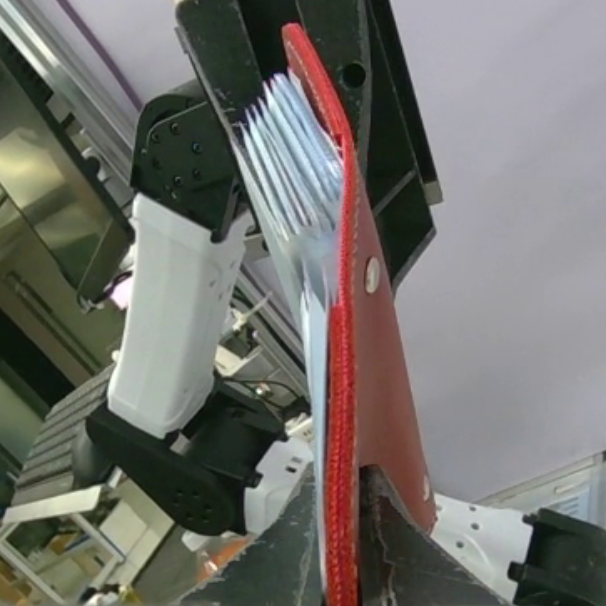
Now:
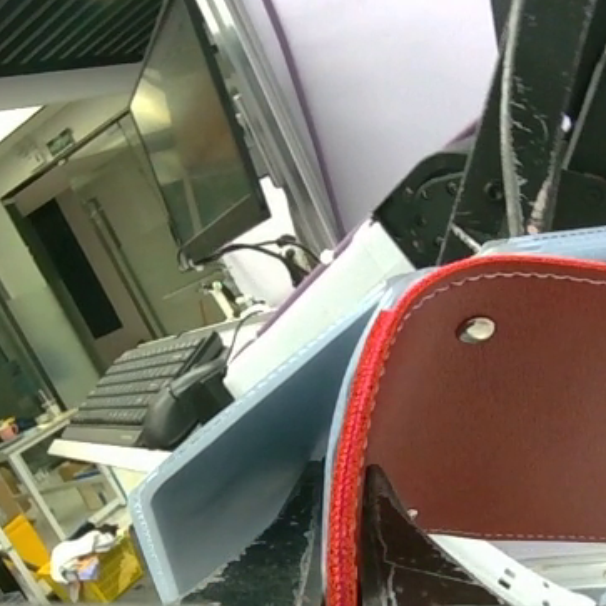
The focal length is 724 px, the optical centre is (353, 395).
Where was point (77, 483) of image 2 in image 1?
[70, 553]
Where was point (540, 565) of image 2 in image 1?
[498, 499]
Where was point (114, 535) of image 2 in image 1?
[117, 592]
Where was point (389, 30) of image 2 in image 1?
hidden
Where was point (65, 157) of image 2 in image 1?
out of view
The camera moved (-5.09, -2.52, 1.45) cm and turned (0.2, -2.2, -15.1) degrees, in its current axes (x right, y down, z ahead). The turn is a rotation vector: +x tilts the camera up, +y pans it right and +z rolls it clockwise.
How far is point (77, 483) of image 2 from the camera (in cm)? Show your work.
In image 1: (70, 553)
Lens distortion: small
With the camera's turn undone = (70, 553) rotated by (-0.2, 2.2, 15.1) degrees = (70, 479)
Disparity in x = 70 - 77 = -7 px, too small to triangulate
Estimated depth ≈ 425.0 cm
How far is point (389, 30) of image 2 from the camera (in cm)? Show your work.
In image 1: hidden, so can't triangulate
Estimated depth ≈ 65.7 cm
